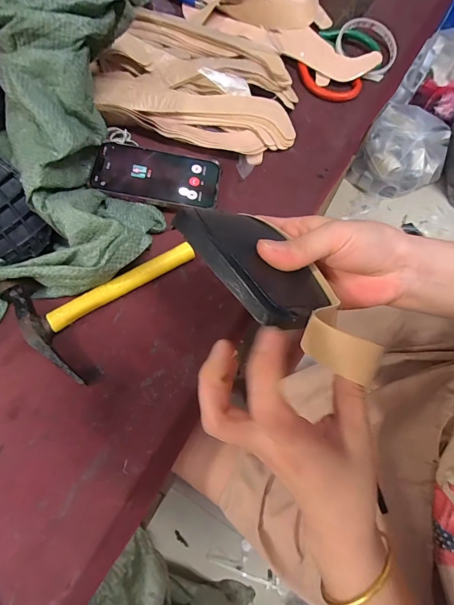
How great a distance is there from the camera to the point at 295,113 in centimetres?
44.1

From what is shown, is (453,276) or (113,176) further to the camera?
(113,176)

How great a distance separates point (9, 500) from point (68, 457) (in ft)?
0.210

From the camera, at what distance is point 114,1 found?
0.334m

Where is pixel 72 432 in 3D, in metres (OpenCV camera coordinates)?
(-0.156, 0.132, 0.331)

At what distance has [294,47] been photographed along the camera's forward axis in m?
0.462

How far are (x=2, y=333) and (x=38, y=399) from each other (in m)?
0.086

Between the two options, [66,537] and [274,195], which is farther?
[274,195]

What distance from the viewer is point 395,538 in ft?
0.962

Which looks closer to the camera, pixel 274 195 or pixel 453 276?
pixel 453 276

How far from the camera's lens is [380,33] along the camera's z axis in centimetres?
47.1

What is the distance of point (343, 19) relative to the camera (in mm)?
498

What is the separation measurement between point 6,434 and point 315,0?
0.678 meters

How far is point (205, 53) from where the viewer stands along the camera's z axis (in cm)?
46.4

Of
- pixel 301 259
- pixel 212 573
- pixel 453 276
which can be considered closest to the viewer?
pixel 301 259

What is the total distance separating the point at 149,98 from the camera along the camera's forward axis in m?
0.425

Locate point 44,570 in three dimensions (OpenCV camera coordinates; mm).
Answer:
(-164, 242, 293)

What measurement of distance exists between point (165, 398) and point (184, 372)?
0.032 meters

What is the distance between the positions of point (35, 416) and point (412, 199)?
129.0 centimetres

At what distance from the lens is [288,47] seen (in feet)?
1.516

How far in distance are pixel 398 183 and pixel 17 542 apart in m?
1.288

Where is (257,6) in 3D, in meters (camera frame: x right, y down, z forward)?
(0.043, -0.416, 0.473)

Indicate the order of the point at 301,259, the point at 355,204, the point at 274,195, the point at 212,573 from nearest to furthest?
the point at 301,259
the point at 274,195
the point at 212,573
the point at 355,204
